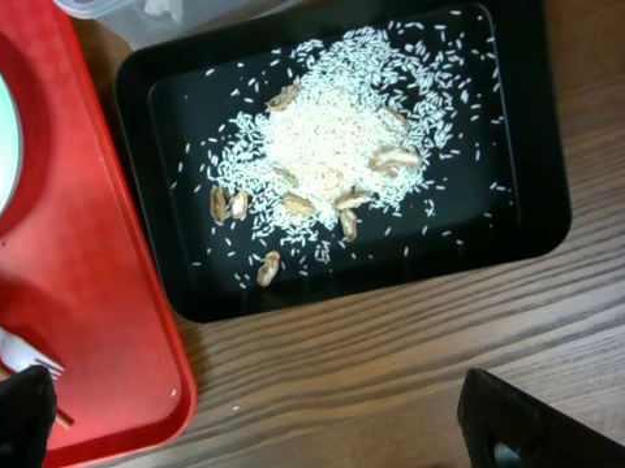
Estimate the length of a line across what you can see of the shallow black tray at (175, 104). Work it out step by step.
Actual size ~ 27.4 cm
Opposite edges: (133, 188), (554, 109)
Apparent size = sqrt((554 - 133)**2 + (188 - 109)**2) = 428 px
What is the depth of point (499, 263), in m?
0.280
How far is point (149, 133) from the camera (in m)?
0.306
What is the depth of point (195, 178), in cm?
31.5
